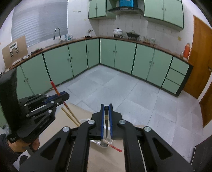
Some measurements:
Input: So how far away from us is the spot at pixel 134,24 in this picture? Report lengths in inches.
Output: approximately 58.3 inches
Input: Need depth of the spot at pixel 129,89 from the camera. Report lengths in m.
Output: approximately 1.427 metres
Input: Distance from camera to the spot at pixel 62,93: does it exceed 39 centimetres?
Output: no
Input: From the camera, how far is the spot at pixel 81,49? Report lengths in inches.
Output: approximately 58.4 inches
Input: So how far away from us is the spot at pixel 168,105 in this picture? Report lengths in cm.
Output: approximately 109.5 centimetres
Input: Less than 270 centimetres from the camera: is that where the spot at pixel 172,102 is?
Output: yes
